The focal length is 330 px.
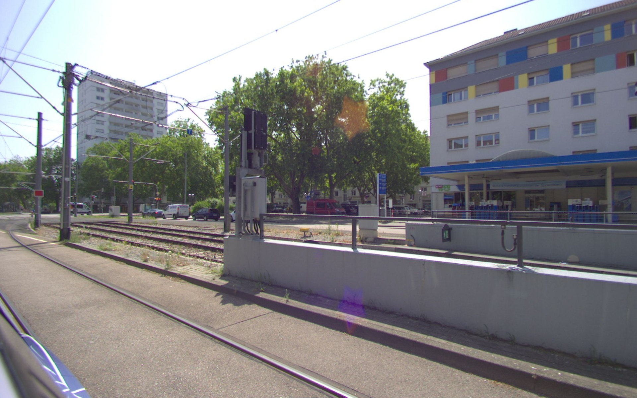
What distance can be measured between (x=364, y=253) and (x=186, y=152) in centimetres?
6947

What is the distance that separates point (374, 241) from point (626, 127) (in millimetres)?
31161

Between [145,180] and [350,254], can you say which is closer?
[350,254]

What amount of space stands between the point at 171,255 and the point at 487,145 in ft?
132

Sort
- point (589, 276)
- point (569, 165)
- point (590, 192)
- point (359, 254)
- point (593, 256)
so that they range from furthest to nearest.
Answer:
point (590, 192) > point (569, 165) > point (359, 254) > point (593, 256) > point (589, 276)

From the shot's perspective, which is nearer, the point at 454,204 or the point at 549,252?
the point at 549,252

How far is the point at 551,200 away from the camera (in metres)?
33.1

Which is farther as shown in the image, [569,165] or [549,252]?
[569,165]

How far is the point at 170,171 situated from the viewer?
235 ft

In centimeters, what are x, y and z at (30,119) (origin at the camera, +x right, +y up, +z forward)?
(-1866, 502, 2181)

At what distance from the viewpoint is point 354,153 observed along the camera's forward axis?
46.1 meters

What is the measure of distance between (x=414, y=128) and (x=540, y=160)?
85.4ft

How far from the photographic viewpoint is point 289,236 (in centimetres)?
1601

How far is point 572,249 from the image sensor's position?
360 inches

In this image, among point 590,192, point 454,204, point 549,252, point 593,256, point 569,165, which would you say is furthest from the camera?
point 454,204

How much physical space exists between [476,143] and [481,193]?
5660 millimetres

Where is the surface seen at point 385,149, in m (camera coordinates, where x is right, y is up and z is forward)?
(9.59, 6.30, 43.96)

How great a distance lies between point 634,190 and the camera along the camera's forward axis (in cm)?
2919

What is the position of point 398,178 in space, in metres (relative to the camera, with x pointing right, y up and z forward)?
(14.56, 3.17, 56.36)

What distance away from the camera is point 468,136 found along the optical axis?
38252 mm

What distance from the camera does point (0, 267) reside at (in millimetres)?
7967

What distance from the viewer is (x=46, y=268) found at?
25.6ft

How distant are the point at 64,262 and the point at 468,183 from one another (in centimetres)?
3772
